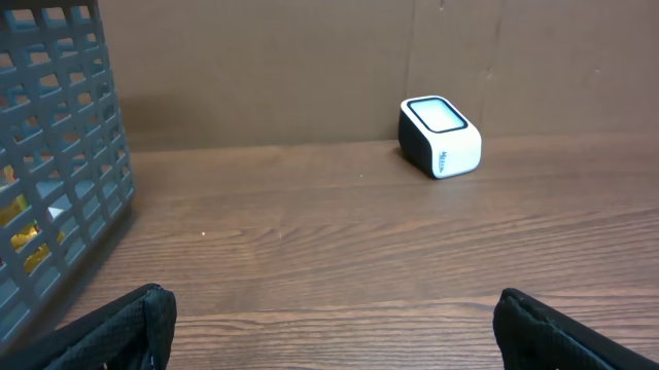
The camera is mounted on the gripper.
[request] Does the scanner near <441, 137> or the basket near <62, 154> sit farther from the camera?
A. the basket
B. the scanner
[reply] B.
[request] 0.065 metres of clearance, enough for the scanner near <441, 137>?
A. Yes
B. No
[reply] B.
